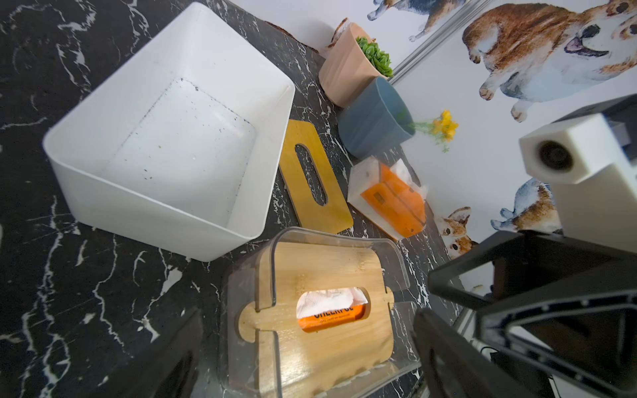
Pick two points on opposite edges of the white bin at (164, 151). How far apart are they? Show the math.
Real span ≈ 23.4 cm
Opposite edges: (102, 228), (280, 71)
Span in the image = √((280 - 102)² + (228 - 71)²) = 237 px
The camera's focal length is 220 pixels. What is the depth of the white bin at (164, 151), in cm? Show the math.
Depth = focal length × real span / span in the image = 220 × 23.4 / 237 = 21.7 cm
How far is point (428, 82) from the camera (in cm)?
74.2
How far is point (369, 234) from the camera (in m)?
0.431
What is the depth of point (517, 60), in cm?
58.7
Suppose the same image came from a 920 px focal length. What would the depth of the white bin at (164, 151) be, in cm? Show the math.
Depth = focal length × real span / span in the image = 920 × 23.4 / 237 = 90.8 cm
